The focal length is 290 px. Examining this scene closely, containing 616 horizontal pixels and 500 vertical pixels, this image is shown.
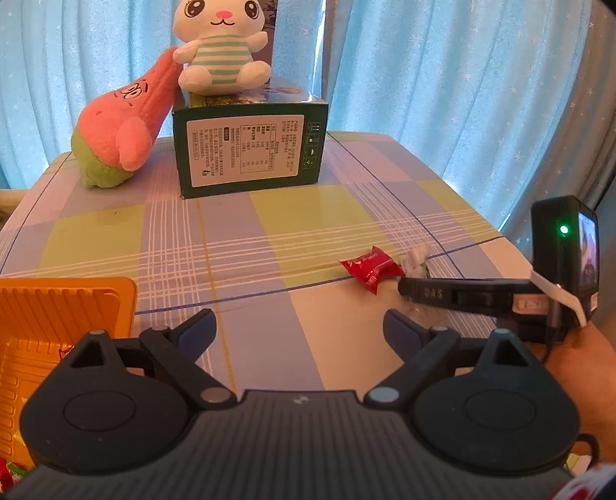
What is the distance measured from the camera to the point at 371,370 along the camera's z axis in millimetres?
229

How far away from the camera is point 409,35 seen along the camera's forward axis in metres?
0.52

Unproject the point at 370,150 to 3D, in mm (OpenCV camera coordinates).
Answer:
(147, -196, 573)

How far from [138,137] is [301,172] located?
0.784 feet

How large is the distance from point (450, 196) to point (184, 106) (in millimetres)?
456

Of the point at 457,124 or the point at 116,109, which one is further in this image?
the point at 457,124

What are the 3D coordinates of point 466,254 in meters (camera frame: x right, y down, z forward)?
(0.234, 0.017, 0.359)

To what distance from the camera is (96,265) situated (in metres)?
0.27

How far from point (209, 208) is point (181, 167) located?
67mm

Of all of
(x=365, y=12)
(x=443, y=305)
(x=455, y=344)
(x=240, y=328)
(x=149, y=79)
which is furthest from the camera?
(x=365, y=12)

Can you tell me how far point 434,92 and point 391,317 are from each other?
28.98 inches

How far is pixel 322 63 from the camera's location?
53.6 centimetres

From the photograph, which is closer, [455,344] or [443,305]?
[455,344]

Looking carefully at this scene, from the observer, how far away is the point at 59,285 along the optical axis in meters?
0.17

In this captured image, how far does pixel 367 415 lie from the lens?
0.172 feet

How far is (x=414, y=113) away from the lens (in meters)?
0.68

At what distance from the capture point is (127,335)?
156 millimetres

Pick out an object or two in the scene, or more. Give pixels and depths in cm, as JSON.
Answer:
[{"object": "ribbed orange plastic tray", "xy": [58, 308], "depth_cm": 17.0}, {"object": "pink plush toy", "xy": [119, 131], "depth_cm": 31.9}, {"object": "dark green printed carton", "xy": [250, 150], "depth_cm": 36.1}, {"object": "white striped plush rabbit", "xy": [220, 50], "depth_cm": 28.4}]
